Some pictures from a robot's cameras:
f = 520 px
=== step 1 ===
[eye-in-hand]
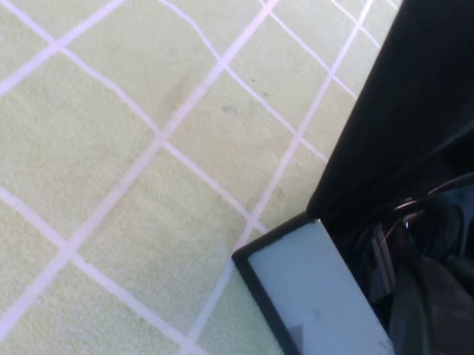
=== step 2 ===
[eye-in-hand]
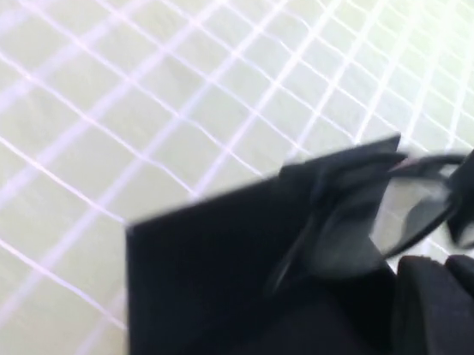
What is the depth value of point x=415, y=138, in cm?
~45.0 cm
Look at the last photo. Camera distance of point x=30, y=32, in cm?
~34.9 cm
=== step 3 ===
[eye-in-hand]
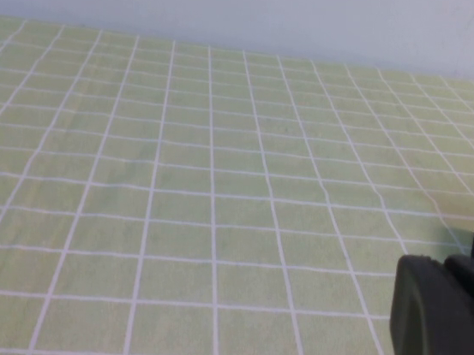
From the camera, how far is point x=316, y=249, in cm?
~38.5 cm
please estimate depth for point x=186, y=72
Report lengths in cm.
~65.8 cm
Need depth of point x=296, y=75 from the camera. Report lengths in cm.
~70.4 cm
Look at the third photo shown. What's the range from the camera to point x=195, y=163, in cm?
~46.8 cm
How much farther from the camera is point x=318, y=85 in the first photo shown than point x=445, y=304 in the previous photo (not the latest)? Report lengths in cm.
12.7 cm
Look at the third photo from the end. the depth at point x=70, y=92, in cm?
~14.3 cm
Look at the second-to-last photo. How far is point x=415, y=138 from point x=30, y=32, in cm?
~31.5 cm
